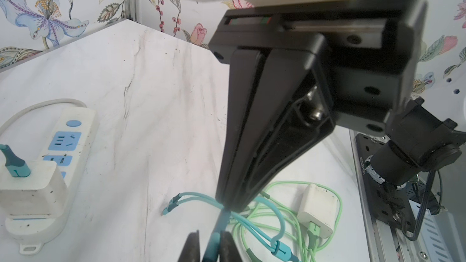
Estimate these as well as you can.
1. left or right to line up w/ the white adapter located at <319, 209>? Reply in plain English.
In this image, the white adapter located at <319, 209> sits on the gripper's right.
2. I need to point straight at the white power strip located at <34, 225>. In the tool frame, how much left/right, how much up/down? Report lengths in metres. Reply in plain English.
The in-plane displacement from the gripper axis to the white power strip located at <34, 225> amounts to 0.187 m left and 0.104 m down.
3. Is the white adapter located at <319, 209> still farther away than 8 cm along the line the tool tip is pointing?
Yep
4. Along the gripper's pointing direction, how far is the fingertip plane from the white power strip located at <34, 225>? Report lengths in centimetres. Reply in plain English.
Ignoring sideways offset, the white power strip located at <34, 225> is ahead of the fingertips along the gripper's pointing direction by 9.5 cm.
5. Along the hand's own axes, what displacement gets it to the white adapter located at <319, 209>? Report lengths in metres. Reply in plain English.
The TCP reaches the white adapter located at <319, 209> after a tool-frame translation of 0.155 m right, 0.153 m down and 0.160 m forward.
